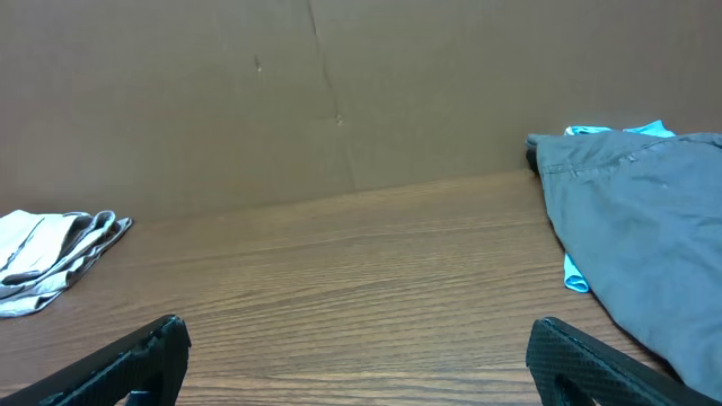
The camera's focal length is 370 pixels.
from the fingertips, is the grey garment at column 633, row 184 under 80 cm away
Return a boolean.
True
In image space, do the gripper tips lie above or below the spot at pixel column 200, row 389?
Above
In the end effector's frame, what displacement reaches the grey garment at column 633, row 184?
Right: 30.2 cm / down: 7.7 cm / forward: 30.2 cm
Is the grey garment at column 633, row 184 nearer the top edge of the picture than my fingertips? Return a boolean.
True
